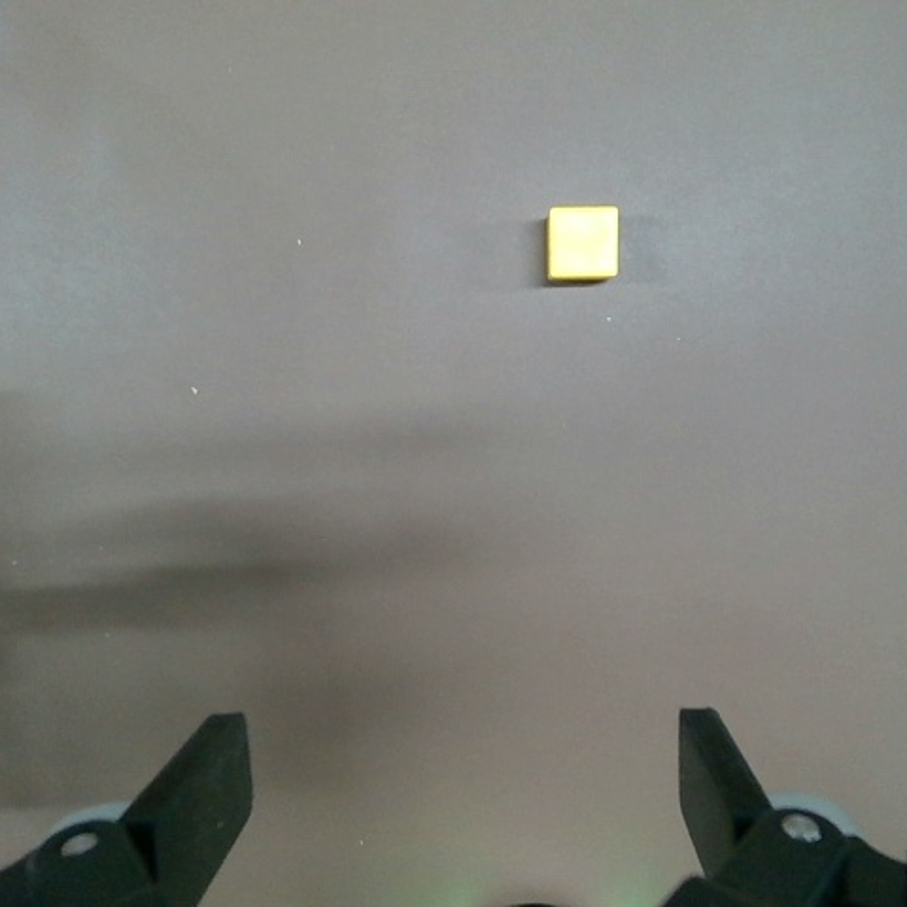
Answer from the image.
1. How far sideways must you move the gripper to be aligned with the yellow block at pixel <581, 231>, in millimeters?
Just about 65 millimeters to the right.
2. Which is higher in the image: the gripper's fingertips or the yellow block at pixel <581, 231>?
In the image, the yellow block at pixel <581, 231> appears higher than the gripper's fingertips.
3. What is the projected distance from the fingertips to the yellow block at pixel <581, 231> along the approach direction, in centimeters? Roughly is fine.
Still 40 centimeters.
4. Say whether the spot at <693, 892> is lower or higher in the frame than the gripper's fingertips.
The spot at <693, 892> is lower in the frame.
